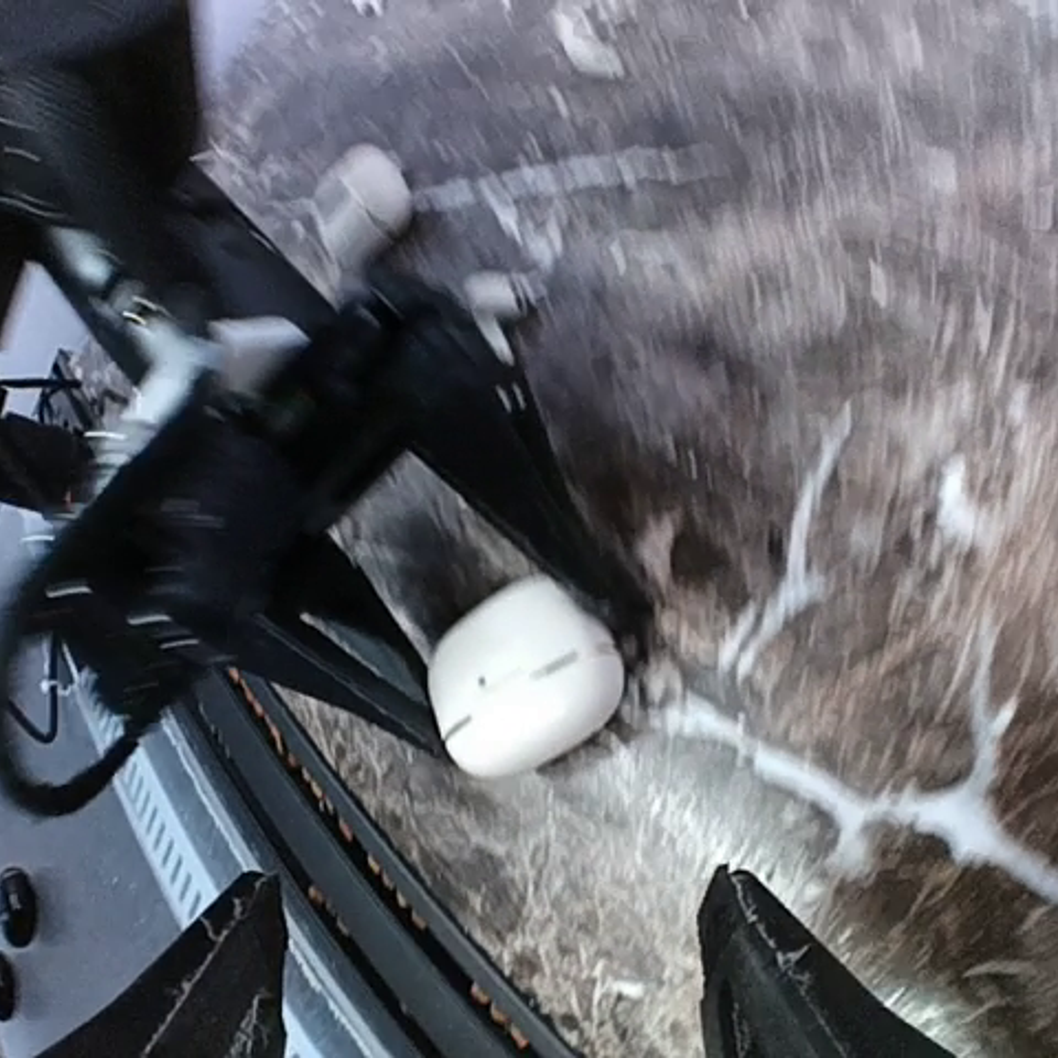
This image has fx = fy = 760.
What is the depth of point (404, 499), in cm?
26.3
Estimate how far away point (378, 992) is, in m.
0.22
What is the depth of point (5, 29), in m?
0.10
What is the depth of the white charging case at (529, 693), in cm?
19.7
